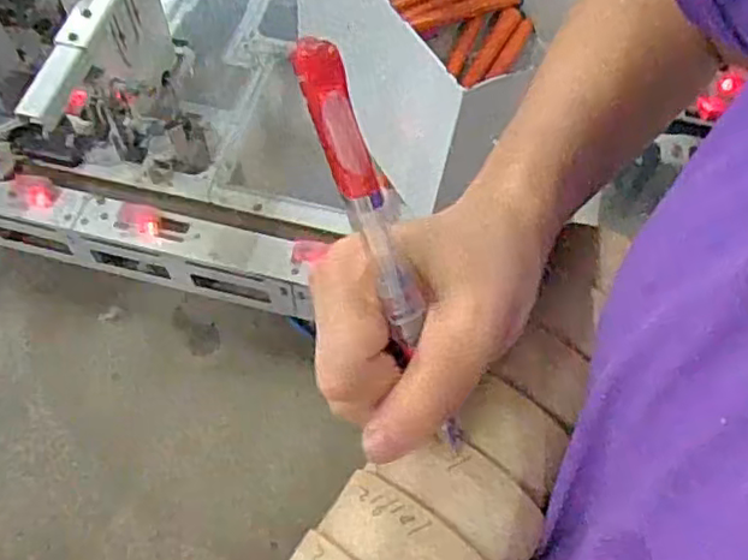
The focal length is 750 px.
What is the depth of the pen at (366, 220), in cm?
24.7
